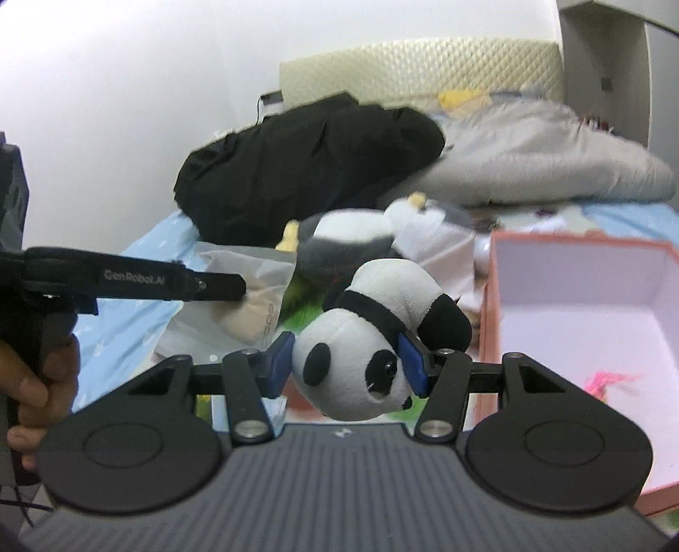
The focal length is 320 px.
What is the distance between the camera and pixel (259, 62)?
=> I'd estimate 1.842m.
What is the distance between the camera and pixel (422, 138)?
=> I'd estimate 0.595m.
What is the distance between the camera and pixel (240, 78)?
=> I'd estimate 1.926m.
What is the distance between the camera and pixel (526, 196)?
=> I'd estimate 0.623m.
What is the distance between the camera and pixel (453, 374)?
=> I'd estimate 0.080m.
